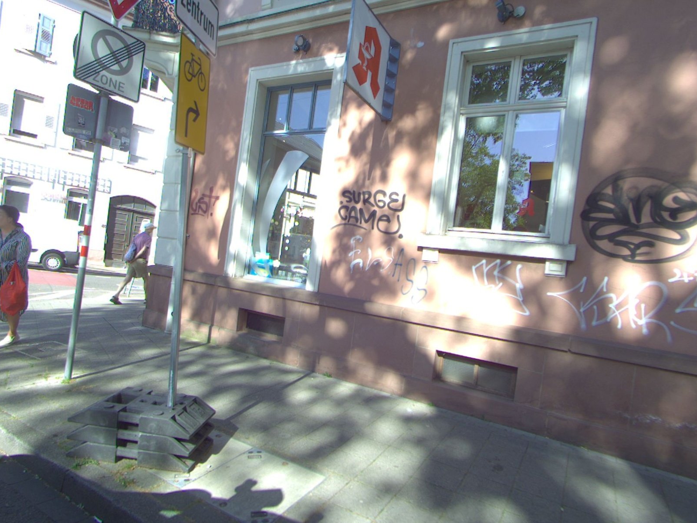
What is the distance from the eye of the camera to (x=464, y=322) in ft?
13.7

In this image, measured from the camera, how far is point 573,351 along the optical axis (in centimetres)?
371

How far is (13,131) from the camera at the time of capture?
19.0 m

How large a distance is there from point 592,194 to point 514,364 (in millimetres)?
1603

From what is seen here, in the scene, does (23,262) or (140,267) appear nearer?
(23,262)

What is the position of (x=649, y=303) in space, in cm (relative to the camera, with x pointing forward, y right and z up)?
(357, 248, -34)

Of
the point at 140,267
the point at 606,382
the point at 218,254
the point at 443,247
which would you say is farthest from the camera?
the point at 140,267

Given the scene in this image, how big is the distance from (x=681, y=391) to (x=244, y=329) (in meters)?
4.63

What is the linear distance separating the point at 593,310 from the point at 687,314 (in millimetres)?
644

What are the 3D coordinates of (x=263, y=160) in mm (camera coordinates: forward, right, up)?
(6067, -1204, 1365)

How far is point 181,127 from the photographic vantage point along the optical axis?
2.58 m

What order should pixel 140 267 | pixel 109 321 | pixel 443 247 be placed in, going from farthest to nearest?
1. pixel 140 267
2. pixel 109 321
3. pixel 443 247

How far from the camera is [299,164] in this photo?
18.7 ft

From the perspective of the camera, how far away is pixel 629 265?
3650 mm

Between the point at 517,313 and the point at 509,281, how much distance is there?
296mm

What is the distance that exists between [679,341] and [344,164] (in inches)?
141

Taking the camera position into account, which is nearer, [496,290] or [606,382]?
[606,382]

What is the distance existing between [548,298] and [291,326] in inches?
113

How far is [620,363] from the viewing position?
358 cm

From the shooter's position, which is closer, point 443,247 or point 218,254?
point 443,247

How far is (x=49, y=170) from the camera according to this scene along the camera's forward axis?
19715 mm

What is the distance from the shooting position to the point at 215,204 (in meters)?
6.07

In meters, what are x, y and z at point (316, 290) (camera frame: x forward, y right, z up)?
(5.17, -0.38, -0.33)
